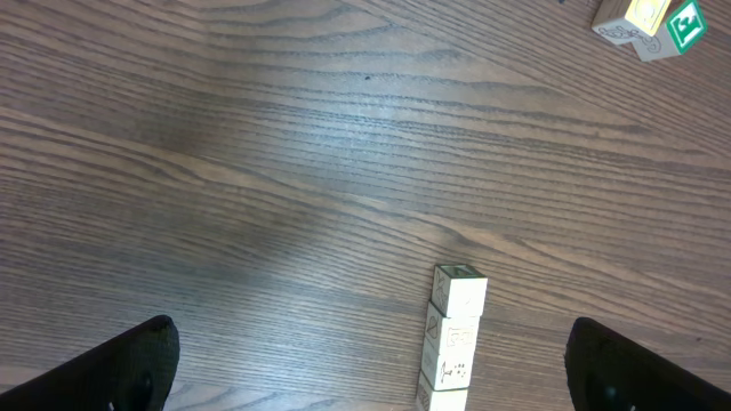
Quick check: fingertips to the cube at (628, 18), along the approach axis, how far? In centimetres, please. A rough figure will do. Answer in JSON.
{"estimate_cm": 22}

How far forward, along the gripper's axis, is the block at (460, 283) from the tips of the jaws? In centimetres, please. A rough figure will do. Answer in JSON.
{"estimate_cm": 15}

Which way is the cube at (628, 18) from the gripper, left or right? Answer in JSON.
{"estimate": "right"}

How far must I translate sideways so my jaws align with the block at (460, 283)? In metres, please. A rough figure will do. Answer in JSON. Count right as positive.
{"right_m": 0.07}

